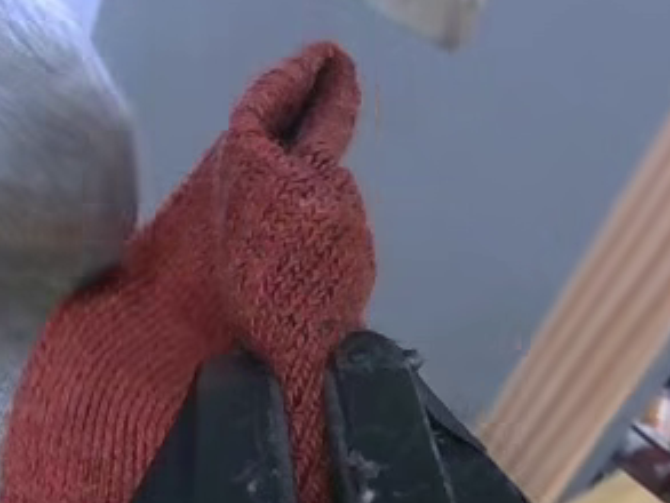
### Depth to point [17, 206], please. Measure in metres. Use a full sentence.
The camera is separated from point [17, 206] by 0.10 metres.

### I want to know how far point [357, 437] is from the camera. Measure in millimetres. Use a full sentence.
The distance between the lens and point [357, 437] is 76 millimetres.

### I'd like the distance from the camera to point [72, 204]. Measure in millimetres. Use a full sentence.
Looking through the camera, point [72, 204] is about 98 millimetres away.

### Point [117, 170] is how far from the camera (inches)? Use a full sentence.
The camera is separated from point [117, 170] by 4 inches.

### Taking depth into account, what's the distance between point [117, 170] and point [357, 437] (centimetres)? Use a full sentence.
The vector from point [117, 170] to point [357, 437] has a length of 4 centimetres.

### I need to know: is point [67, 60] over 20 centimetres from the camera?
no

